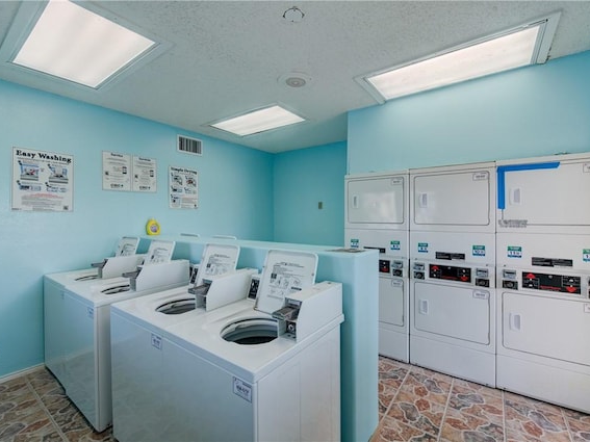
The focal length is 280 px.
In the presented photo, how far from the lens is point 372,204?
2937 mm

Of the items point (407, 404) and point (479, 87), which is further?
point (479, 87)

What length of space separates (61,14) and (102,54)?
43cm

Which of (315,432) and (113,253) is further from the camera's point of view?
(113,253)

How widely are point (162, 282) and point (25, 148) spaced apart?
183cm

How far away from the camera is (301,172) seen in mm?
5022

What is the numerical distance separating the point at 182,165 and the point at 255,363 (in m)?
3.38

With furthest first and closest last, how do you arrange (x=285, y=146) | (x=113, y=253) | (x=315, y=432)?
(x=285, y=146) → (x=113, y=253) → (x=315, y=432)

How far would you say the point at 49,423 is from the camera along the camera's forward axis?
201 centimetres

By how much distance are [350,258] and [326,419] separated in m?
0.86

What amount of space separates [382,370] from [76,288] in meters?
2.68

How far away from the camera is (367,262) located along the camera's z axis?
1.77 metres

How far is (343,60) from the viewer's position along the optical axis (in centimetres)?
222

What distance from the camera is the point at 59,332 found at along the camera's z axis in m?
2.39

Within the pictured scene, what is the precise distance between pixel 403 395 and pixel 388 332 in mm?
660

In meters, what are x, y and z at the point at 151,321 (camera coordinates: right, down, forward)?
(-0.77, 0.54, 1.52)

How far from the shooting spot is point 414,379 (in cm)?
245

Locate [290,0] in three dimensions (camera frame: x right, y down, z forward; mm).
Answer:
(-21, -1258, 1596)

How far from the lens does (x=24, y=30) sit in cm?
191

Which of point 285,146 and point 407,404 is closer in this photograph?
point 407,404

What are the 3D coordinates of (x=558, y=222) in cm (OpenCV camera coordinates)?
(197, 1, 204)

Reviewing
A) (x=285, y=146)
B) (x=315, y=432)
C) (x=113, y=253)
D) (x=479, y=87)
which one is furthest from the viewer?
(x=285, y=146)

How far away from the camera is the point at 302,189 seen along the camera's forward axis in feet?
16.4
